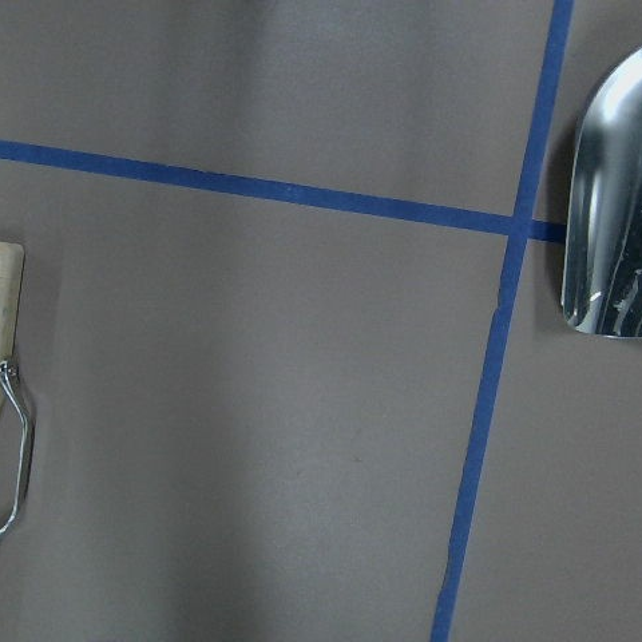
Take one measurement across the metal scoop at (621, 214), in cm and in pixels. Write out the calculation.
Real size ≈ 13.5 cm
Edge pixels: (621, 62), (621, 337)
Apparent size = 337 − 62 = 275 px
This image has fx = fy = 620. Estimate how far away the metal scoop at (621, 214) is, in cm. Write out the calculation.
Distance from the camera = focal length × real size ÷ apparent size = 620 × 13.5 ÷ 275 = 30.4 cm
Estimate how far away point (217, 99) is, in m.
0.327
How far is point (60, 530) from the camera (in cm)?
35.1
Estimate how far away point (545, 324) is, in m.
0.331
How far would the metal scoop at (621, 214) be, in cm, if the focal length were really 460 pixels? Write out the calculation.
Distance from the camera = focal length × real size ÷ apparent size = 460 × 13.5 ÷ 275 = 22.6 cm
